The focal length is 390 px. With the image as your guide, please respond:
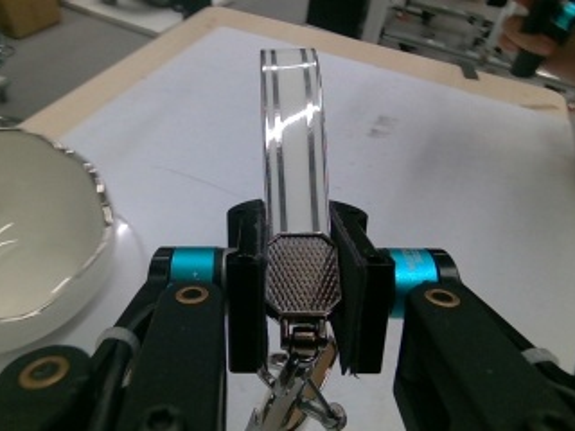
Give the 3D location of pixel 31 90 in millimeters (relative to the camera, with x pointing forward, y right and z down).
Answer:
(1613, -1131, -553)

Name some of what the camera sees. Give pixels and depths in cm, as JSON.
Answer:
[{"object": "hexagonal metal clasp", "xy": [302, 273], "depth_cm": 8.9}]

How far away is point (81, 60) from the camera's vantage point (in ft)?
6.08

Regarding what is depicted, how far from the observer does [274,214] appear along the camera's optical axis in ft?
0.30

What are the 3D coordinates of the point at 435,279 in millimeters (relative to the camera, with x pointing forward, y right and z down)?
(82, 30, 13)

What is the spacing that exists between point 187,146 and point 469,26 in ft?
10.38

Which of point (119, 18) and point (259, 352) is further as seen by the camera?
point (119, 18)

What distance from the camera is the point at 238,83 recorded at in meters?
0.50

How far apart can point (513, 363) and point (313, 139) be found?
0.06 metres

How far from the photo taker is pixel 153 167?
0.38 metres

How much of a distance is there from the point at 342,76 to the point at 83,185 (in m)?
0.41

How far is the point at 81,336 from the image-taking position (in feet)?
0.77

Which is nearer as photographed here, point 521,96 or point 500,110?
point 500,110

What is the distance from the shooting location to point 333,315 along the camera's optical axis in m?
0.09

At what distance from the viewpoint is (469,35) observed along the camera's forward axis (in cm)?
286.4

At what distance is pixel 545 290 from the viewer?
336 millimetres

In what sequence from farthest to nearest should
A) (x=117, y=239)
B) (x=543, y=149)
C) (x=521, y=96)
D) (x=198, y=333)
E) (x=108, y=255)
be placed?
(x=521, y=96)
(x=543, y=149)
(x=117, y=239)
(x=108, y=255)
(x=198, y=333)

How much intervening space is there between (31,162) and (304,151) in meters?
0.22
